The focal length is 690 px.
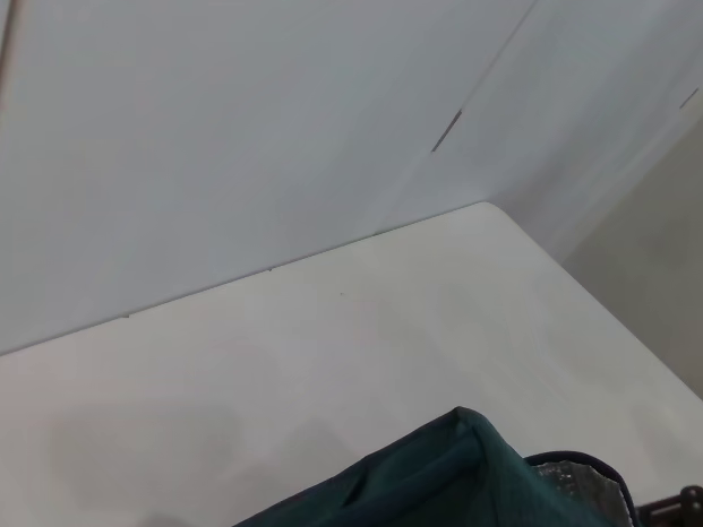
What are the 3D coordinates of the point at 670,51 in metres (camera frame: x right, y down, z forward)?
(0.393, -0.262, 0.862)

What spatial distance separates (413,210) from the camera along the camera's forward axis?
686mm

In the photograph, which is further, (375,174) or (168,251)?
(375,174)

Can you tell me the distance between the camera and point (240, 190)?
1.425ft

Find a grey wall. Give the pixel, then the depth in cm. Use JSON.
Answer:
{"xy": [216, 130], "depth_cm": 37.2}

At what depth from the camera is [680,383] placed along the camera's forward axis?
74.6cm

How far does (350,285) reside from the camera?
1.955ft

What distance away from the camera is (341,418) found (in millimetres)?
488

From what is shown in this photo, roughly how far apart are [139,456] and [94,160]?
174 mm

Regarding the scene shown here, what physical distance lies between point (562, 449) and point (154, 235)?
37.8 cm

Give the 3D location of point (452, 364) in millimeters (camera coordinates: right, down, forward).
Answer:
(86, 87, 589)

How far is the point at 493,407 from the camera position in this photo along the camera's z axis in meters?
0.58

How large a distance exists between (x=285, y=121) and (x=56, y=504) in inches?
9.57

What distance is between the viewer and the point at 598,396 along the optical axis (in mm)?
659

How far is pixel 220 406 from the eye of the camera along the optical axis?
44.5cm

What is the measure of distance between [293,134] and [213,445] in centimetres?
19.8

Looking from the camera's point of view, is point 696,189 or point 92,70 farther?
point 696,189

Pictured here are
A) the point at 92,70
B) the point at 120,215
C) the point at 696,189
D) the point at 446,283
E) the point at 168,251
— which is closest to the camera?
the point at 92,70
